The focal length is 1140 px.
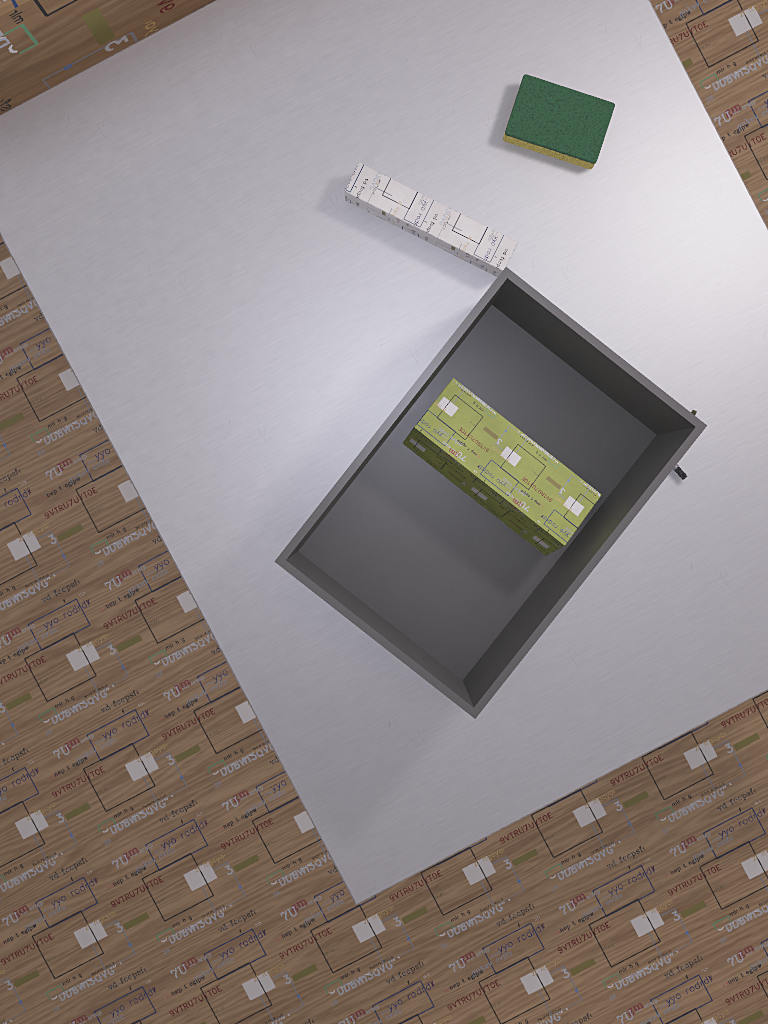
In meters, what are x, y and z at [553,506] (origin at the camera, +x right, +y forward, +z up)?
(0.185, 1.249, 0.006)

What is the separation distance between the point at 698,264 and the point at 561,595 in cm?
44.3

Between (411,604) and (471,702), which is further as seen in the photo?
(411,604)

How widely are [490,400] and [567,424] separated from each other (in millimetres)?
94

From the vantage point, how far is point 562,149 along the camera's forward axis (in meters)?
1.29

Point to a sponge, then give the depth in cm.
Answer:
[558,121], 129.4 cm

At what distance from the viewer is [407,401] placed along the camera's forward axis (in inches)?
45.67

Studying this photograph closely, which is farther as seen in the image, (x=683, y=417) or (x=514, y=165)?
(x=514, y=165)

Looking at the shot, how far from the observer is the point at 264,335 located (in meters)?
1.33

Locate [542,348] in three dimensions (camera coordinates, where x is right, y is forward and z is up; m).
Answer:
(0.183, 1.325, 0.189)

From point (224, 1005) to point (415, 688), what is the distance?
1.01 meters

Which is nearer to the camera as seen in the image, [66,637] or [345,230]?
[345,230]

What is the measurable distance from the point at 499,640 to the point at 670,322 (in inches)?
16.46

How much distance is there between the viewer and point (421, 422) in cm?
124.3

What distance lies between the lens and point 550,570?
132.5cm

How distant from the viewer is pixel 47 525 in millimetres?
2008

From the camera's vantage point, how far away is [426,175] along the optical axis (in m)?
1.32

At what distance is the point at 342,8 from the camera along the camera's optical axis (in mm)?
1321
